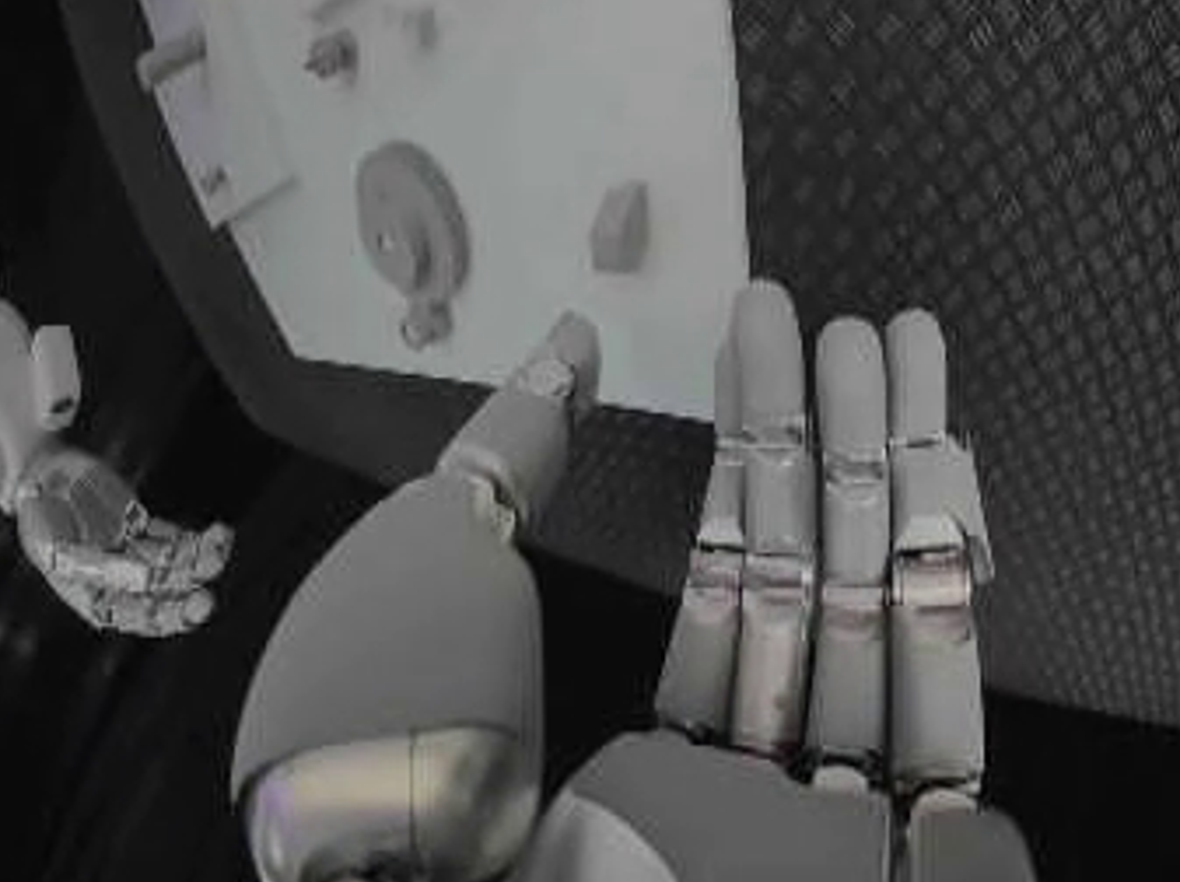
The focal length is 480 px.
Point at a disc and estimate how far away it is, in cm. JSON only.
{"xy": [414, 215], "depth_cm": 17.3}
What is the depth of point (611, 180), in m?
0.148
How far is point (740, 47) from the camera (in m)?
0.108
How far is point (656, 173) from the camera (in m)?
0.141
